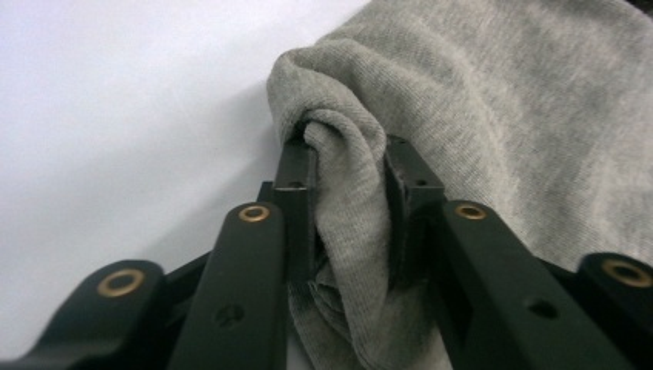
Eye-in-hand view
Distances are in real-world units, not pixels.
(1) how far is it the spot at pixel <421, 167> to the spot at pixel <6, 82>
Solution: 12.1 centimeters
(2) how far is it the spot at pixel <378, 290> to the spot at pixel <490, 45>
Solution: 12.7 centimeters
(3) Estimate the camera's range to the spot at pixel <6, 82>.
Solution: 9.7 centimeters
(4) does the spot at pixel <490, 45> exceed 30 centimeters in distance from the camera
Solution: no
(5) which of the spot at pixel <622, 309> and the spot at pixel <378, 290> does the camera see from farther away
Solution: the spot at pixel <378, 290>
